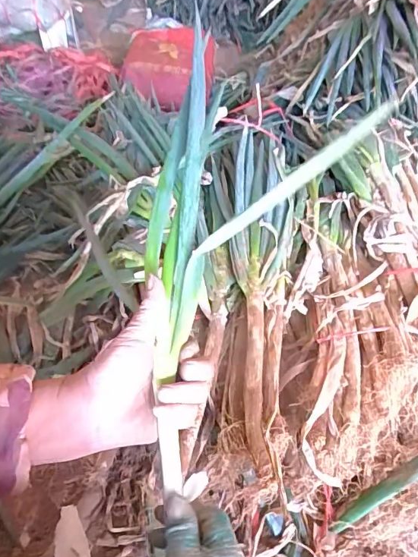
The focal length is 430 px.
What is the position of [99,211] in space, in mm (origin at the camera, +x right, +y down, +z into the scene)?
(-222, -129, 931)

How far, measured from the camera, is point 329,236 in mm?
922

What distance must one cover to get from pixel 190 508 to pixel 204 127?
15.88 inches

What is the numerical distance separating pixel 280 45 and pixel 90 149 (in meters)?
1.268

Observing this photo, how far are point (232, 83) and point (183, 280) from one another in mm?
1527

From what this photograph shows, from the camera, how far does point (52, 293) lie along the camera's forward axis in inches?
40.37

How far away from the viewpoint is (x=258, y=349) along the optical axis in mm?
711

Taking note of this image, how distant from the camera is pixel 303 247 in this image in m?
0.942

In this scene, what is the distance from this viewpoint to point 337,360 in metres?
0.716

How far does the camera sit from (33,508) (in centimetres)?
70.5

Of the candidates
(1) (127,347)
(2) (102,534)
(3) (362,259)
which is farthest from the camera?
(3) (362,259)

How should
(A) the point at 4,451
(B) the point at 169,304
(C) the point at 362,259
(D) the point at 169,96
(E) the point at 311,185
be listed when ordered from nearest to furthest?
(A) the point at 4,451, (B) the point at 169,304, (C) the point at 362,259, (E) the point at 311,185, (D) the point at 169,96

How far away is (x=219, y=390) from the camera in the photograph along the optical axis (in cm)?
72.3

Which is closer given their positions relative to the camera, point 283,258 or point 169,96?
point 283,258

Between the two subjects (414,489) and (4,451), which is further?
(414,489)

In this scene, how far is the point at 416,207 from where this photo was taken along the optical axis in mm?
925

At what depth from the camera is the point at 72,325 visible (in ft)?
3.169

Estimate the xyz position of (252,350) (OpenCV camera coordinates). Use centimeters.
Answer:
(7.5, 12.5, 71.4)

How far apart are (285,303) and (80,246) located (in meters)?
0.497

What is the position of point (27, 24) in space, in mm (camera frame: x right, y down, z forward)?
(-659, -912, 1789)

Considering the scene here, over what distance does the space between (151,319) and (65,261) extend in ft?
2.345

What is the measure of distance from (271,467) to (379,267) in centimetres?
47.6

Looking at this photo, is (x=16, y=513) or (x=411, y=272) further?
(x=411, y=272)
